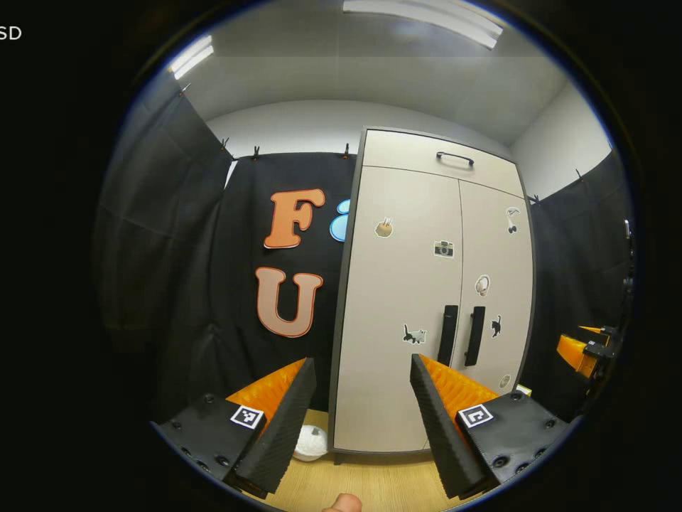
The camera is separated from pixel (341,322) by 456 mm.
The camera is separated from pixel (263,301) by 1105 mm.
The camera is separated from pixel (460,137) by 1666 mm.
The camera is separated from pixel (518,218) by 469 mm.
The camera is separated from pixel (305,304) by 1056 mm.
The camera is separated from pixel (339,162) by 1163 mm.
